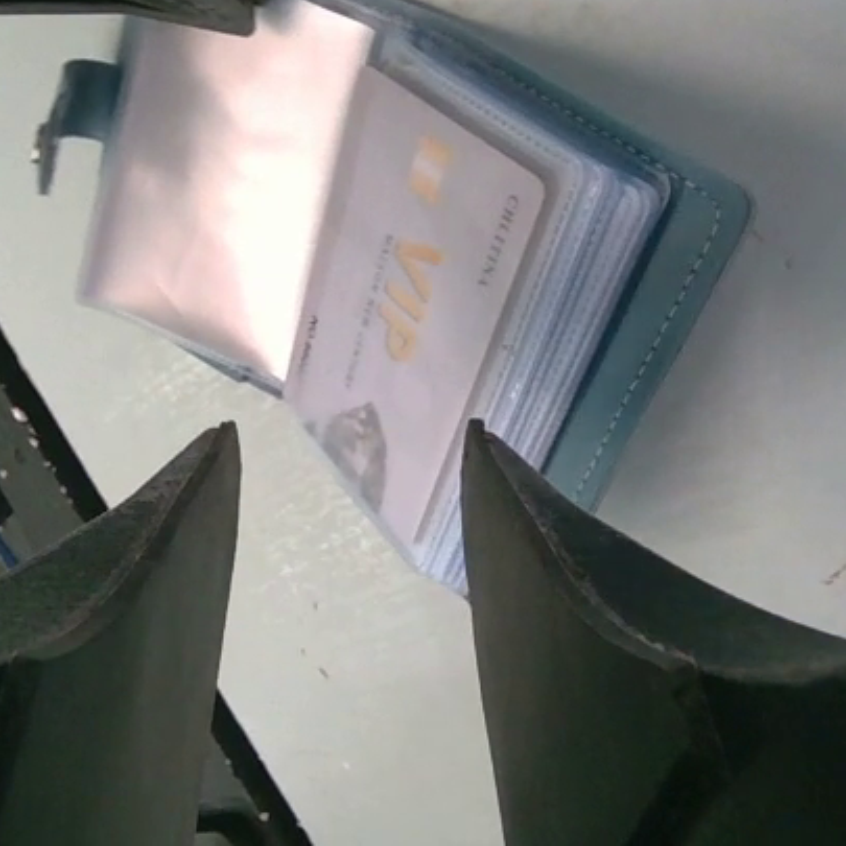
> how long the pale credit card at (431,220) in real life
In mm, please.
around 82 mm
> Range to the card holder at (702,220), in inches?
I'd say 6.4 in.
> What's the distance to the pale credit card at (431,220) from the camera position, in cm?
The pale credit card at (431,220) sits about 17.3 cm away.
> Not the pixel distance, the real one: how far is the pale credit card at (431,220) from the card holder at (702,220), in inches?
Close to 1.9 in.
